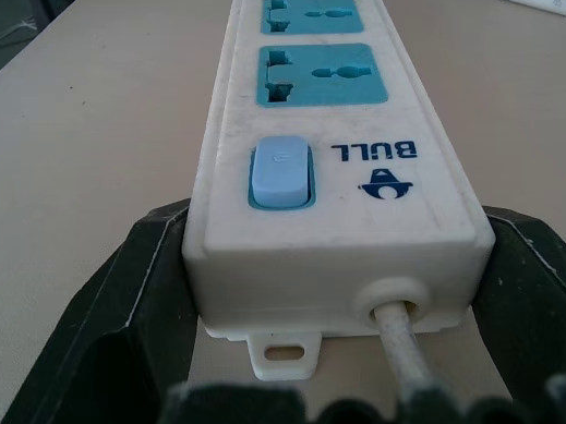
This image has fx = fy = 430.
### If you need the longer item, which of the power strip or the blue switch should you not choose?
the blue switch

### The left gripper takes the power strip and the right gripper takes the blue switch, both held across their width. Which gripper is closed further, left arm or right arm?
right arm

